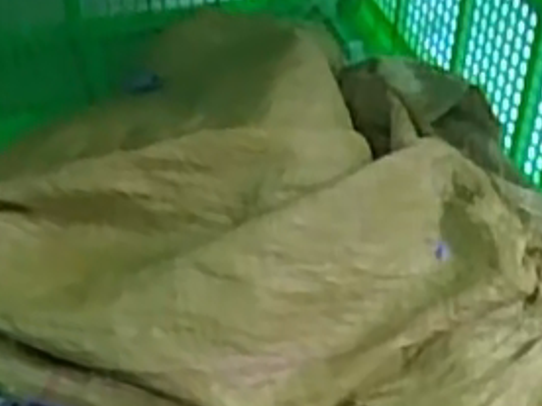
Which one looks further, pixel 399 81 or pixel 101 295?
pixel 399 81

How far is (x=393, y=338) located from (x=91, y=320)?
26.2 cm

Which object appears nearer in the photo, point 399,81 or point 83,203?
point 83,203

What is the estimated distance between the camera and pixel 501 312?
1.022 metres

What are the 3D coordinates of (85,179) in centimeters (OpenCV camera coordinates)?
(-16.3, -2.1, 101.2)

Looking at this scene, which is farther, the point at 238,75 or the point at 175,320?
the point at 238,75

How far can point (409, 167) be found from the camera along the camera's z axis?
3.496 ft

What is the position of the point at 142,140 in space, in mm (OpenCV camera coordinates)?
(-118, -58, 1065)

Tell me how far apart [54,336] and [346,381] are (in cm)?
25.3

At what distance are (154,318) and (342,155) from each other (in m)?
0.234

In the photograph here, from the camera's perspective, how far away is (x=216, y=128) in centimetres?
100.7

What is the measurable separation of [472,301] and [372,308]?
8.8cm

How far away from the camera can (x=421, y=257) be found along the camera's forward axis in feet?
3.430

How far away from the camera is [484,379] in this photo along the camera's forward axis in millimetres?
972

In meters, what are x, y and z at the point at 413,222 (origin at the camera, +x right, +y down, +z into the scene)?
(0.129, 0.018, 1.046)

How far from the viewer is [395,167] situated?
1.062 m

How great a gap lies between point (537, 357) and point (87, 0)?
0.749 m

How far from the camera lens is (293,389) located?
982 mm

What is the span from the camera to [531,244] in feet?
3.459

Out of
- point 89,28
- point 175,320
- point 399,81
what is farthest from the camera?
point 89,28

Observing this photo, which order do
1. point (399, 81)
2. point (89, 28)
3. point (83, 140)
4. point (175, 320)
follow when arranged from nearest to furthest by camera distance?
point (175, 320)
point (83, 140)
point (399, 81)
point (89, 28)

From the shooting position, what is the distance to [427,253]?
105.3 cm

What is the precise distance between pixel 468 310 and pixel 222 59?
425mm
